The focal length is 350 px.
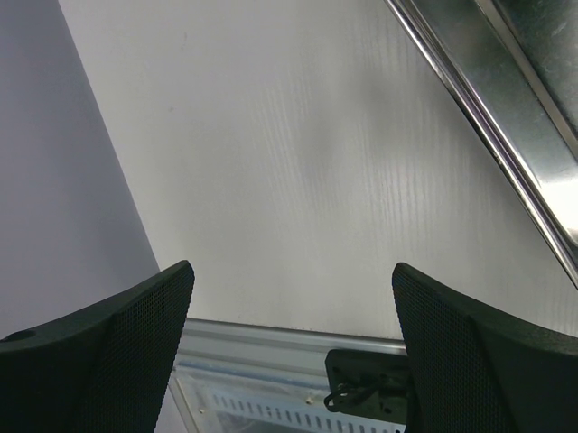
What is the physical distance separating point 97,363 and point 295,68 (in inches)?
7.61

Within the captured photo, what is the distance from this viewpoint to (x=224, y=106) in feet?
0.806

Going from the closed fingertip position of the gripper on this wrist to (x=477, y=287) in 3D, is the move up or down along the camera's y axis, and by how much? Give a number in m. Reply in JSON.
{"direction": "down", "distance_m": 0.026}

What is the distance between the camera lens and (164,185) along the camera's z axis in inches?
11.67

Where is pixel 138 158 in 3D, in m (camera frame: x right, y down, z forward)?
(-0.131, -0.051, 0.294)

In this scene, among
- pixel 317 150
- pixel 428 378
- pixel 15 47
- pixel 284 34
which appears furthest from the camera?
pixel 15 47

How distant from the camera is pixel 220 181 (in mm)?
274

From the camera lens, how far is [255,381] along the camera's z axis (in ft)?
1.171

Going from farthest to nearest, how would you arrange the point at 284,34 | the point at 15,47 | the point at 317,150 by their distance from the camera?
the point at 15,47
the point at 317,150
the point at 284,34

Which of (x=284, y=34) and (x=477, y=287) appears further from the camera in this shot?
(x=477, y=287)

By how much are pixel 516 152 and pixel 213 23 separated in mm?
198

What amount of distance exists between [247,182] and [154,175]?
88mm

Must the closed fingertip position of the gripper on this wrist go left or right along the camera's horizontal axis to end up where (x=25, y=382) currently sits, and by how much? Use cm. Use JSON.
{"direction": "left", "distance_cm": 4.3}

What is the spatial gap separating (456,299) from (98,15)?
0.961 ft

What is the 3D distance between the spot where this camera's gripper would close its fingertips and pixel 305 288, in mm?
146

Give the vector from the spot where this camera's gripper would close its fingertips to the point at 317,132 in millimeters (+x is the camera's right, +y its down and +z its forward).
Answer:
(16, -77, 81)

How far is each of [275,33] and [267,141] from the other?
0.221ft

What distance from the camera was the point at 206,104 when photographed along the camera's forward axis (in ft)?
0.819

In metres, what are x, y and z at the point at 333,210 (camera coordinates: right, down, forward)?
(0.027, -0.006, 0.251)

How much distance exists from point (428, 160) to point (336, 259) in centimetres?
9.9

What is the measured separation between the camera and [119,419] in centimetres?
8.7

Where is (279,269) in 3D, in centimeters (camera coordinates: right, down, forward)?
(-1.3, 4.1, 29.1)

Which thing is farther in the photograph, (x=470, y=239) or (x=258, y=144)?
(x=258, y=144)

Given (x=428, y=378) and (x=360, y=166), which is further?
(x=360, y=166)

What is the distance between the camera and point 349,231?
25.3 centimetres

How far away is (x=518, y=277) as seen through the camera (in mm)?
224

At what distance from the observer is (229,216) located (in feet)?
0.938
